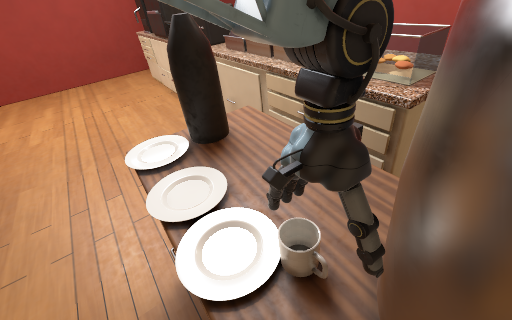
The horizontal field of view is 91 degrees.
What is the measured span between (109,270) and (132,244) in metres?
0.208

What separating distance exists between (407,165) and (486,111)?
12.9cm

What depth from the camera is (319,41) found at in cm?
21.2

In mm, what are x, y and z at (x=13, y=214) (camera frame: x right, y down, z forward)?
(-2141, 481, 2209)

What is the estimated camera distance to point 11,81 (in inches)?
194.25

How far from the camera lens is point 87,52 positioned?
17.772 feet

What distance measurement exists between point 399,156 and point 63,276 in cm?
218.2

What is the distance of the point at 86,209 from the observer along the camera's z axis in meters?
2.155

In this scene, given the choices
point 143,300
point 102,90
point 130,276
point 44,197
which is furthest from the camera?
point 102,90

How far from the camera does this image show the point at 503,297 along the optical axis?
206 mm

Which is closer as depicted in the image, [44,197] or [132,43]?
[44,197]

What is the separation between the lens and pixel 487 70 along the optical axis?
0.589ft

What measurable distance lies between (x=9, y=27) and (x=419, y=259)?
691.4cm

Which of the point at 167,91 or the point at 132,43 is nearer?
the point at 167,91

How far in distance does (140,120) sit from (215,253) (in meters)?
3.492

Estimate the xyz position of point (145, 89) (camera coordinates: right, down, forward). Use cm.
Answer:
(-214.6, -136.9, 486.0)

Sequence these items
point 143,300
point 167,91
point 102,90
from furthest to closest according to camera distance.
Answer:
point 102,90 > point 167,91 > point 143,300

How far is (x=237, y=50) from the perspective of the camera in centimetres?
232.0

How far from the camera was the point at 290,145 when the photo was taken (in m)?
0.345

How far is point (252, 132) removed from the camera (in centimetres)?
111.4

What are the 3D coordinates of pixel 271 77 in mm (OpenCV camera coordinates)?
(115, -614, 1863)

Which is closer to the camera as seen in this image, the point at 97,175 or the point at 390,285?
the point at 390,285

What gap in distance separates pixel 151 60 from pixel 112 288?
14.101ft
